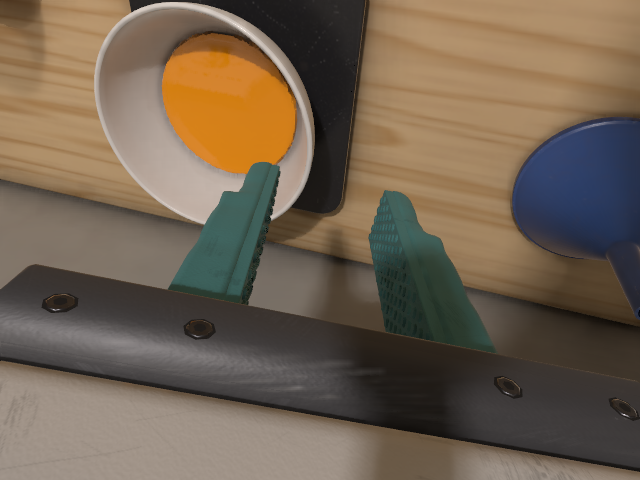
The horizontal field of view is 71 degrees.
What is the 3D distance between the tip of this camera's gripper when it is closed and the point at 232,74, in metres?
0.162

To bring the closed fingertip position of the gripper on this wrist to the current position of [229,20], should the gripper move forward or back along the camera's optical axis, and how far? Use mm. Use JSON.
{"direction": "forward", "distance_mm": 52}

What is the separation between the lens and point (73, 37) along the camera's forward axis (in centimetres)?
36.6

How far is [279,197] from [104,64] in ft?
0.454

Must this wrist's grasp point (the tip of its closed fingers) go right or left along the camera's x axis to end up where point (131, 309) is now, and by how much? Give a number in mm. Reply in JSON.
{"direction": "left", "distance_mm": 32}

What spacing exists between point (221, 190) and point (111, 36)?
0.127 meters

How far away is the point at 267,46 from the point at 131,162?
0.143m

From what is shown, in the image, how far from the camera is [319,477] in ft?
0.164

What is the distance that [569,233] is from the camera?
0.297 meters

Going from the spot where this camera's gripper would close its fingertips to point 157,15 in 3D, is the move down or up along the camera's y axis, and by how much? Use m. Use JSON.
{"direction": "up", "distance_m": 0.117}

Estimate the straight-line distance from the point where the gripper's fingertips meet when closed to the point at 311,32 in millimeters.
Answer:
166

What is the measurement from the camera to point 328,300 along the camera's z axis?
390 millimetres

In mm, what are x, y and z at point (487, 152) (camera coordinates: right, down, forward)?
(125, -65, 331)

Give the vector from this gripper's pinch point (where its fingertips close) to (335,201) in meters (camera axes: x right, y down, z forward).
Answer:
(0.010, -0.017, 0.186)

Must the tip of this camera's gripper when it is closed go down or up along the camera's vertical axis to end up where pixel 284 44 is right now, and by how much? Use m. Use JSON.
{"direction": "up", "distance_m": 0.119}

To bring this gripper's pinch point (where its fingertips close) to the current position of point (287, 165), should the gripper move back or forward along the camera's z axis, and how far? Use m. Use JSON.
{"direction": "forward", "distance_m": 0.141}

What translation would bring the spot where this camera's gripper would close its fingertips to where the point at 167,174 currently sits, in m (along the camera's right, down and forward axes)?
(-0.119, -0.035, 0.154)

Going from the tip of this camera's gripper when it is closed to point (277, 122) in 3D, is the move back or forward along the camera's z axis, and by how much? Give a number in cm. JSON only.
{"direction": "forward", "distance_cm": 12.7}

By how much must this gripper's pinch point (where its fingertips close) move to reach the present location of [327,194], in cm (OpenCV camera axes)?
(0.4, -2.3, 18.4)

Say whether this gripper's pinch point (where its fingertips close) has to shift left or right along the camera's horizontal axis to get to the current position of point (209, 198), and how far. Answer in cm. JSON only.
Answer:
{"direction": "left", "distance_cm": 8.8}
